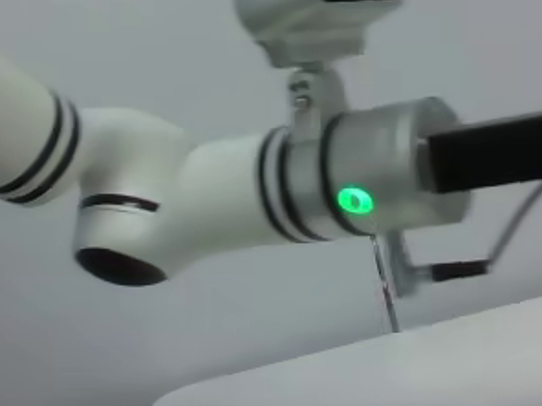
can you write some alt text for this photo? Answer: a slightly blurry view of a white and silver robot arm with dark bands against a plain pale background.
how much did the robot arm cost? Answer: can't tell from the photo.
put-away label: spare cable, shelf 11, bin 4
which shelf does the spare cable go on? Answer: shelf 11
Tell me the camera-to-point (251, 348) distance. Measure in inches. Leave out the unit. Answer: 34.3
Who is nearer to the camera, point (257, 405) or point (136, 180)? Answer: point (136, 180)
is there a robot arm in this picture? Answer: yes, there's a robot arm in view.
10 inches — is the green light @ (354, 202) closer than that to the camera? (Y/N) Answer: N
